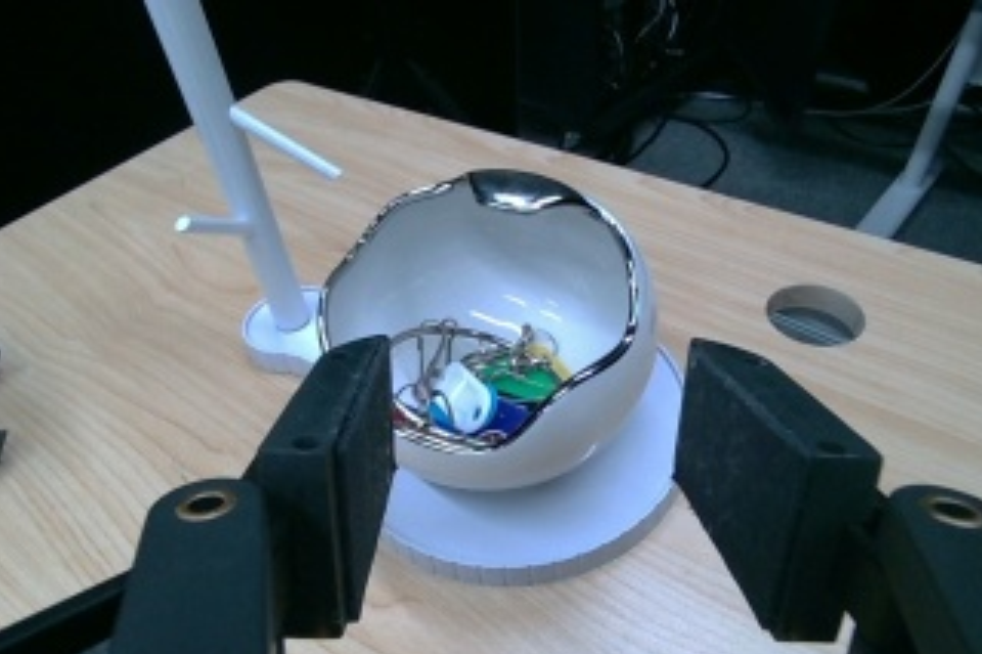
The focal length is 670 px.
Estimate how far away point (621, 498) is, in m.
0.278
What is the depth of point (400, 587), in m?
0.277
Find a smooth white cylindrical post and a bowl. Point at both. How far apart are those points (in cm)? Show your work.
Smooth white cylindrical post: pixel (216, 130), depth ≈ 29.3 cm
Bowl: pixel (492, 271), depth ≈ 32.4 cm
Difference across the image ≈ 13.5 cm
Depth difference = 32.4 - 29.3 = 3.1 cm
Distance = √(difference across the image² + depth difference²) = √(13.5² + 3.1²) = 13.9 cm
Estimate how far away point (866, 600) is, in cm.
7.0
